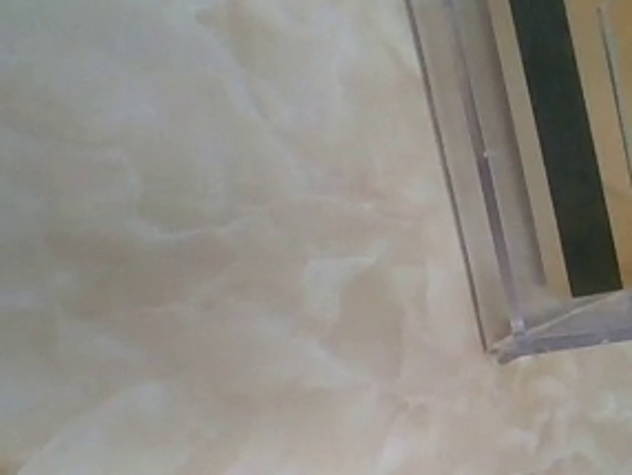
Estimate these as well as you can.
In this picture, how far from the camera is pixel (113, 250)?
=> 6.3 in
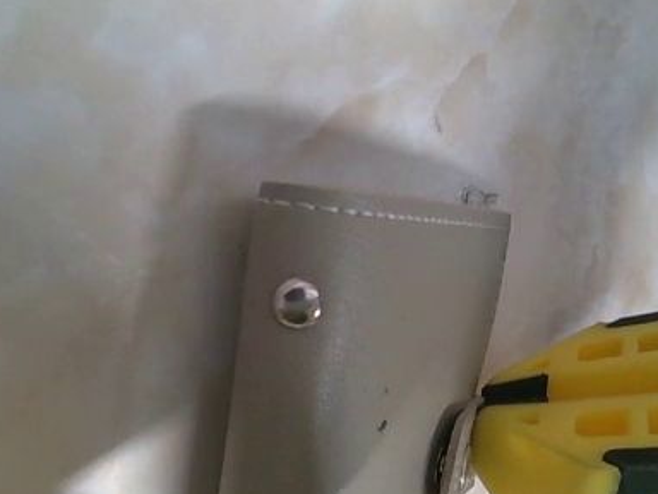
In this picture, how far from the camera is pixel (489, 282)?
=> 5.4 in
